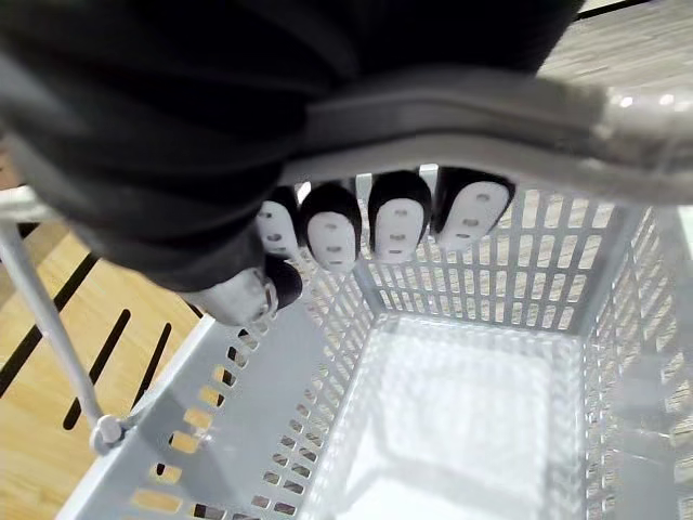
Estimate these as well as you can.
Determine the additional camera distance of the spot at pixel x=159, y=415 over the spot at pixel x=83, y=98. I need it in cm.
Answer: Compared with the spot at pixel x=83, y=98, the spot at pixel x=159, y=415 is farther from the lens by 11.5cm.
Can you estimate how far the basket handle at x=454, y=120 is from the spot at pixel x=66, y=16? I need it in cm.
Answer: Measured point to point, the spot at pixel x=66, y=16 and the basket handle at x=454, y=120 are 5.5cm apart.
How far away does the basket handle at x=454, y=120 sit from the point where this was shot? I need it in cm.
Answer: The basket handle at x=454, y=120 is at a depth of 5.6cm.
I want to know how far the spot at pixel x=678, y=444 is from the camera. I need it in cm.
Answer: The depth of the spot at pixel x=678, y=444 is 12.3cm.
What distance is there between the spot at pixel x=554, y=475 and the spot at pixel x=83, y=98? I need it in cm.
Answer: The distance from the spot at pixel x=554, y=475 to the spot at pixel x=83, y=98 is 34.5cm.
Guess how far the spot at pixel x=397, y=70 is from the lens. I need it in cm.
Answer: From the look of it, the spot at pixel x=397, y=70 is 5.5cm from the camera.
